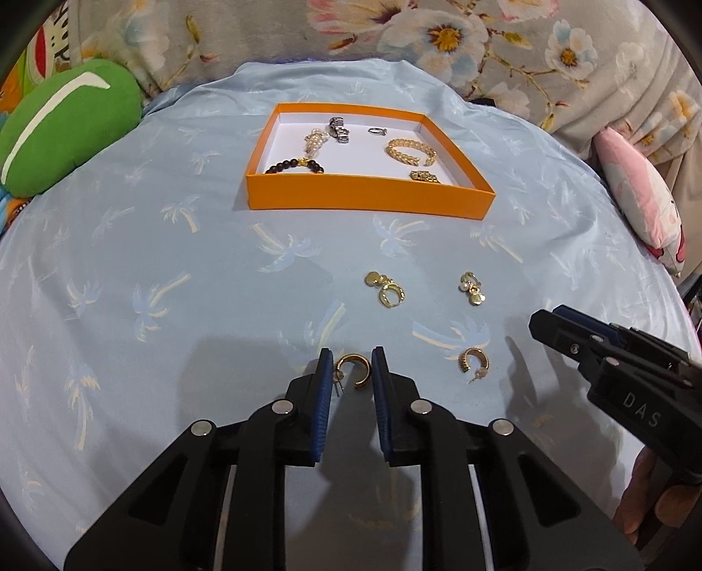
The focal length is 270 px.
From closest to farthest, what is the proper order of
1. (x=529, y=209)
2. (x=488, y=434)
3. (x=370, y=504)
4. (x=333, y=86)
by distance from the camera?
1. (x=488, y=434)
2. (x=370, y=504)
3. (x=529, y=209)
4. (x=333, y=86)

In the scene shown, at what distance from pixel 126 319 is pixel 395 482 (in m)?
0.173

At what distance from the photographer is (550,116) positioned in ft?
1.409

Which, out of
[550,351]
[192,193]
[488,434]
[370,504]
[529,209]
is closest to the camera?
[488,434]

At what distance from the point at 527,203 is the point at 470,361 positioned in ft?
0.817

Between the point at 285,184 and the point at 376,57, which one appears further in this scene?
the point at 376,57

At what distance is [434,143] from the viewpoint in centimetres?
30.0

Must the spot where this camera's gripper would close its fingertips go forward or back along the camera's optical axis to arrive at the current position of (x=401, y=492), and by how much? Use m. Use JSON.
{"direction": "back", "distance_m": 0.037}

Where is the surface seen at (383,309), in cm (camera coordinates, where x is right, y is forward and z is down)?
(1.9, 15.3, 1.4)

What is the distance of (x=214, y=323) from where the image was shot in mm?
133

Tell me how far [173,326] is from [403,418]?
0.129 m

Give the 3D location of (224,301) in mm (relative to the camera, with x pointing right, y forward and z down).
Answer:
(-73, 143, 9)

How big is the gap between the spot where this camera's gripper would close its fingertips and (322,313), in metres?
0.030

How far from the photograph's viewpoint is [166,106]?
36.3 cm

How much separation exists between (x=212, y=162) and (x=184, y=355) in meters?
0.212

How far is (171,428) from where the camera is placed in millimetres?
94

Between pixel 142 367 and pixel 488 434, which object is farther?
pixel 142 367

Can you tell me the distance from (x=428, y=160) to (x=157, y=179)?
296 millimetres

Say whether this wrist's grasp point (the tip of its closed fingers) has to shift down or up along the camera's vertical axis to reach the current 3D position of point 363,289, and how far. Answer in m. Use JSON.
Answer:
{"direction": "up", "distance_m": 0.032}

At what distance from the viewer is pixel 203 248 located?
0.164m

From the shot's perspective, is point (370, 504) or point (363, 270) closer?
point (370, 504)

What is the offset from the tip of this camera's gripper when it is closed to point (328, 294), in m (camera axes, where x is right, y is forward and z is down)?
(-0.013, 0.024, -0.029)

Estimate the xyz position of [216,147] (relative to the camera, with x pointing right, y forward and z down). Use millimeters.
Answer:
(-156, 255, -159)

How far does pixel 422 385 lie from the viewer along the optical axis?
0.127 metres

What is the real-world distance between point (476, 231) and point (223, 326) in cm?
20.7

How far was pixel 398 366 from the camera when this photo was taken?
5.23 inches

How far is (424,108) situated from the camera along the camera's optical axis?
1.203 ft
